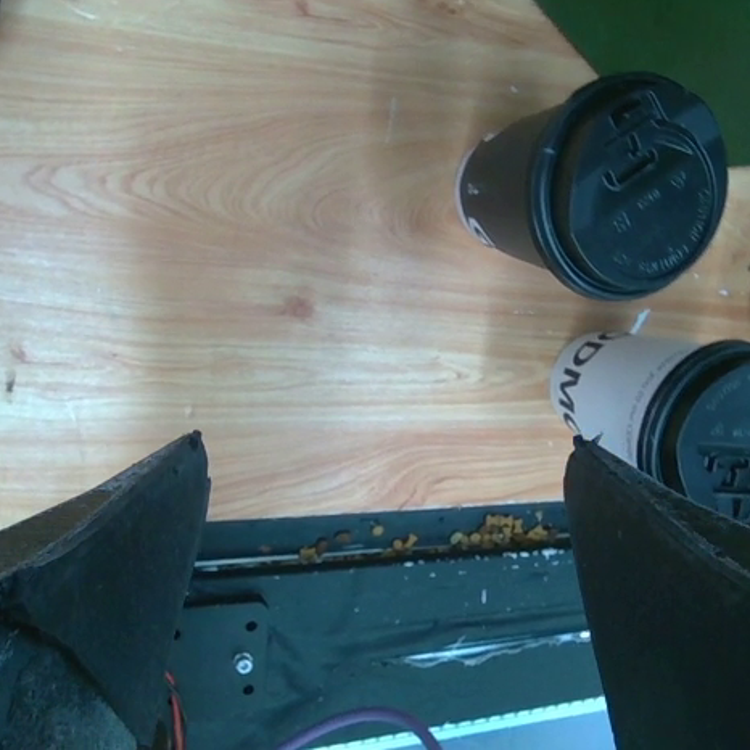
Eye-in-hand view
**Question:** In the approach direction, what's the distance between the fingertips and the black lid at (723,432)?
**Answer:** roughly 9.6 centimetres

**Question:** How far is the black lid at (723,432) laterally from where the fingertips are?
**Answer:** 15.1 centimetres to the right

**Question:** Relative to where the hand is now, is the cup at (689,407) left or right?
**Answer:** right

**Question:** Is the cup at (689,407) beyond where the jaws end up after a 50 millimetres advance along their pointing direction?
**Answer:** yes

